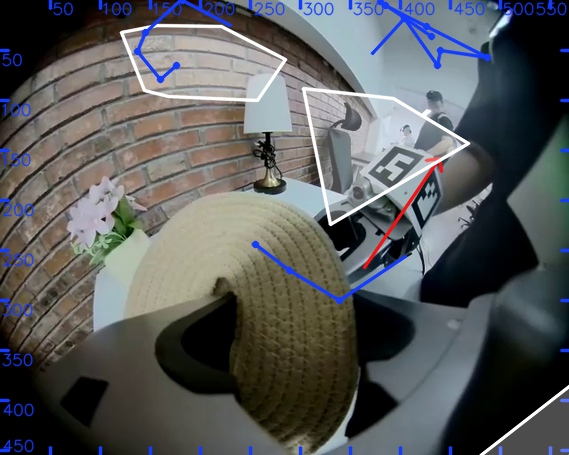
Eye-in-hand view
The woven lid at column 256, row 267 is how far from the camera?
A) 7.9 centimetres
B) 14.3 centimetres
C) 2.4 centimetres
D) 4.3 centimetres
A)

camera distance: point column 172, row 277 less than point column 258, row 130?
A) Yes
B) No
A)

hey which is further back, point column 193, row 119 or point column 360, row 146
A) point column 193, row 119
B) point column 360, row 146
B)

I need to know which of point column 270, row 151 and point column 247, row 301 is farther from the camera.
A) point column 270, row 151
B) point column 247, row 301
A)

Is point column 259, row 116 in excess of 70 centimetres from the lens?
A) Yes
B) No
B)

